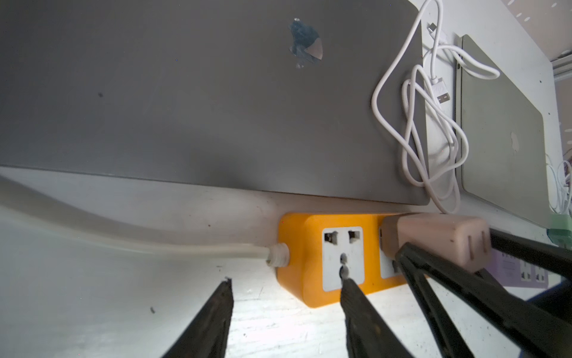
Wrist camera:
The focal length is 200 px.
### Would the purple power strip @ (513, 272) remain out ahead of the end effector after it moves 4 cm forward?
Yes

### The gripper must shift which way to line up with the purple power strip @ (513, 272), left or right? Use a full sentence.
In the photo, the purple power strip @ (513, 272) is found to the right of the gripper.

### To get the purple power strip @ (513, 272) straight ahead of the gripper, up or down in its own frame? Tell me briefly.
Shift down.

